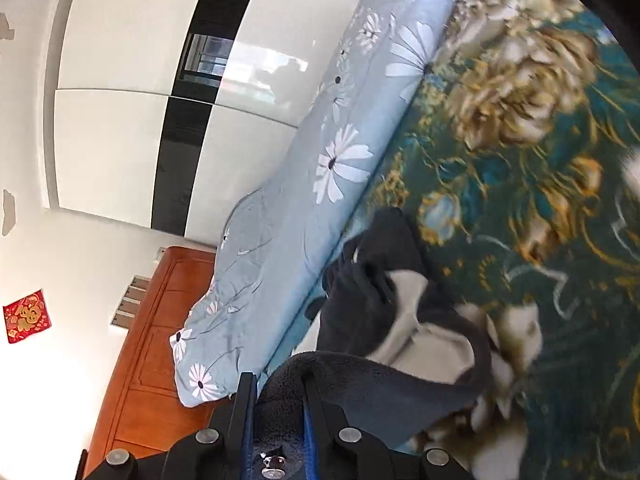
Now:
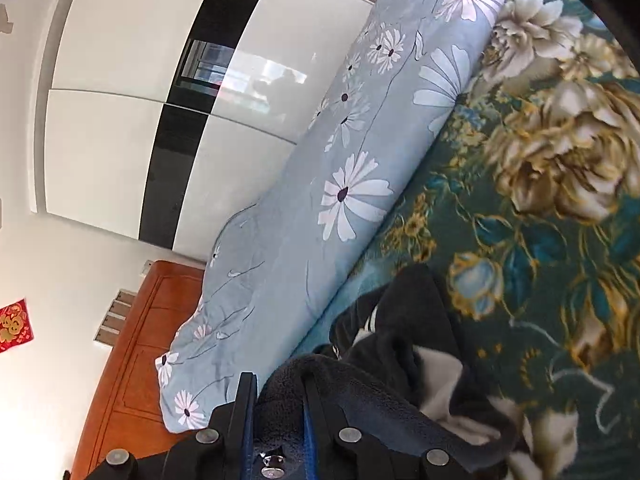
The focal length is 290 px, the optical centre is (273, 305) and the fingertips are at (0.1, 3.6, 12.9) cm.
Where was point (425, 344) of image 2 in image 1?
[395, 269]
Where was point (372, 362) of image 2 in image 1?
[350, 289]
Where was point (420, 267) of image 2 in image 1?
[393, 210]
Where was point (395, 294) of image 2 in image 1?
[372, 234]
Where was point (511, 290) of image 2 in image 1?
[466, 213]
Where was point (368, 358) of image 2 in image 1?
[348, 285]
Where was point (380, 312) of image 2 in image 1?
[361, 252]
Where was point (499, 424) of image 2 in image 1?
[465, 330]
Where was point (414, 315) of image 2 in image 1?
[388, 250]
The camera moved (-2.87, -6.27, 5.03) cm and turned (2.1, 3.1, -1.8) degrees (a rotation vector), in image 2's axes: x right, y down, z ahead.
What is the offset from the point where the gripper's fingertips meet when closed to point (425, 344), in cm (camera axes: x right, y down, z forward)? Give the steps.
Match in image 1: (395, 269)
Lens distortion: too large to triangulate
Depth by eye ≈ 24.6 cm
Right of the camera ≈ 14.3 cm
Down from the camera ≈ 3.7 cm
Offset = (right, down, depth) − fingertips = (14.3, 3.7, 24.6) − (0.1, 3.6, 12.9) = (14.2, 0.1, 11.7) cm
Between the fingers? no
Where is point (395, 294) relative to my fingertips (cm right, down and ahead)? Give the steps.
Match in image 1: (372, 234)
Lens distortion: too large to triangulate
Depth by eye ≈ 30.8 cm
Right of the camera ≈ 13.7 cm
Down from the camera ≈ -1.2 cm
Offset = (right, down, depth) − fingertips = (13.7, -1.2, 30.8) − (0.1, 3.6, 12.9) = (13.6, -4.8, 17.9) cm
Between the fingers? no
